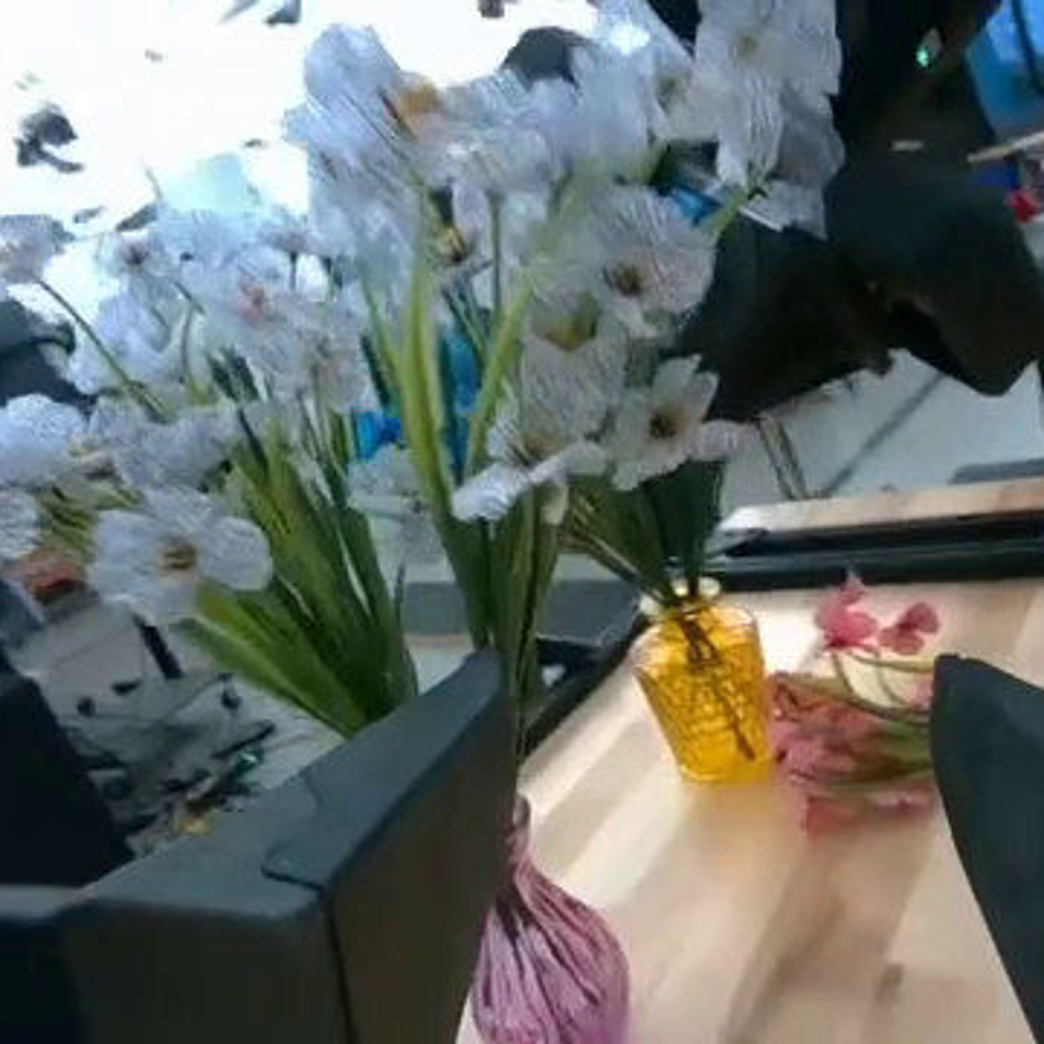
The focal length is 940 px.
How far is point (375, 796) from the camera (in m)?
0.07
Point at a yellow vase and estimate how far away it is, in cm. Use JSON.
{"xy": [700, 648], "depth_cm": 49.8}
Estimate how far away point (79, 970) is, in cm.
3.6
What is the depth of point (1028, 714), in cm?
8.8
